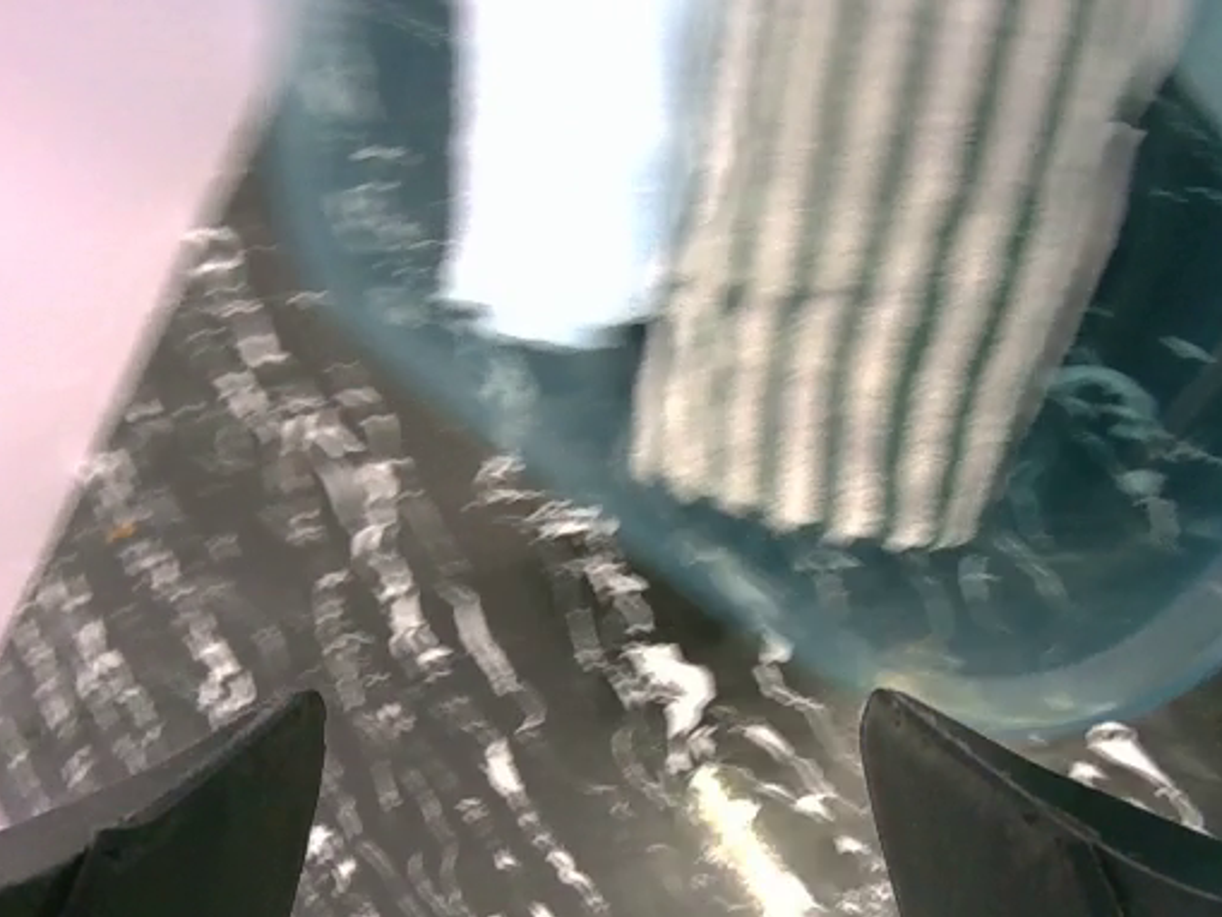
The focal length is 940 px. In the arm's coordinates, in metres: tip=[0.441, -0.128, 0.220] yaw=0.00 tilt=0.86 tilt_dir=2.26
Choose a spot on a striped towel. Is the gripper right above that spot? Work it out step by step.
Striped towel: pixel (911, 186)
Going straight down, the gripper lands at: (894, 557)
Offset right in the picture ≈ 0.005 m
Offset up in the picture ≈ 0.092 m
Picture right, in the arm's axes = (cos(yaw), sin(yaw)) = (cos(0.00), sin(0.00)) = (1.000, 0.000)
Picture up, in the arm's axes = (-sin(yaw), cos(yaw)) = (0.000, 1.000)
Move = offset right · picture right + offset up · picture up = 0.005 · (1.000, 0.000) + 0.092 · (0.000, 1.000) = (0.005, 0.092) m
New position = tip + move = (0.441, -0.128) + (0.005, 0.092) = (0.446, -0.036) m
Length of the move = √(0.005² + 0.092²) = 0.092 m
Lined up (within 0.02 m)? 0.092 ≥ 0.02, so no
